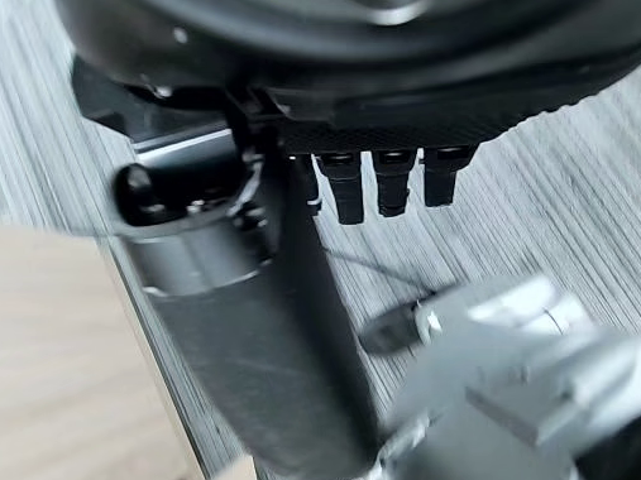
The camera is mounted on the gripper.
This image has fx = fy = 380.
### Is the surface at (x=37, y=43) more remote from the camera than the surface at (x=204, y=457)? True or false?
true

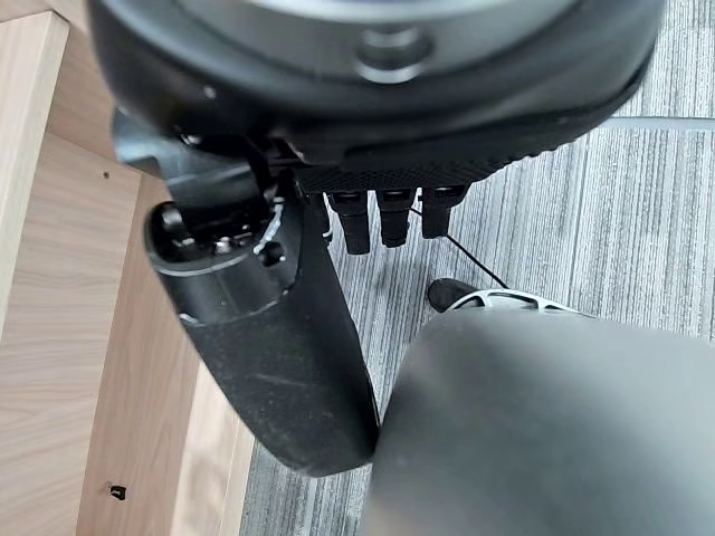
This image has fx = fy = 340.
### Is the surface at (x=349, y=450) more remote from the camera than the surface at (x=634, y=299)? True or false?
false

